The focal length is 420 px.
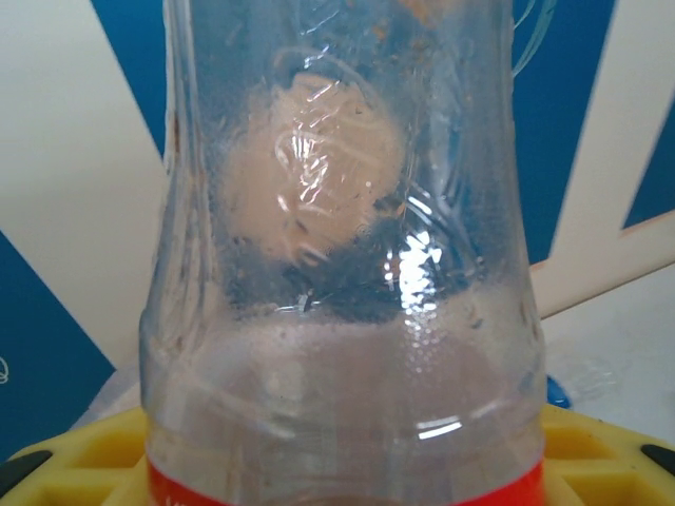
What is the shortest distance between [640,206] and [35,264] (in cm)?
71.2

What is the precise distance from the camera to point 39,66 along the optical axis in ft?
0.825

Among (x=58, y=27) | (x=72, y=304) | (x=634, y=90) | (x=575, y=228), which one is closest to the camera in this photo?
(x=58, y=27)

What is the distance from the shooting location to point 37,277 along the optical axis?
32.8cm

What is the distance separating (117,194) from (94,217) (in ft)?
0.088

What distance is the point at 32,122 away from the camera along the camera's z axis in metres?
0.266

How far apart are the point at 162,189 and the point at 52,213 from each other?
80 mm

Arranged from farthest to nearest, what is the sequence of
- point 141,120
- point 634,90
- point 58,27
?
1. point 634,90
2. point 141,120
3. point 58,27

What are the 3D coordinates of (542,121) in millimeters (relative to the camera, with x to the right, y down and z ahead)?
(209, -134, 421)

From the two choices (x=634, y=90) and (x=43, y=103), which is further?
(x=634, y=90)

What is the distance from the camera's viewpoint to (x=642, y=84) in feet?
1.443

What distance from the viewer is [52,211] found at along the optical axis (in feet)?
0.992

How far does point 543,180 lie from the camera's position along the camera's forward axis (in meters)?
0.473

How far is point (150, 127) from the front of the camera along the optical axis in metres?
0.294

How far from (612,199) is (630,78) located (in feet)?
0.556

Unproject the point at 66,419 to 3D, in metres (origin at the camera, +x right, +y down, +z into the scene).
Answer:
(-0.281, 0.173, 0.425)

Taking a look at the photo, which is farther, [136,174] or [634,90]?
[634,90]

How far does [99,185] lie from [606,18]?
1.506 ft

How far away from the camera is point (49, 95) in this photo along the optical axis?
0.261m

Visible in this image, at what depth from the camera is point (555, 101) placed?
41.2 centimetres

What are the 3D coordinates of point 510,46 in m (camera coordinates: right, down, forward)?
(0.151, -0.180, 0.359)

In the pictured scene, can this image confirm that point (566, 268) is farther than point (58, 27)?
Yes

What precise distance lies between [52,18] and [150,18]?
53mm
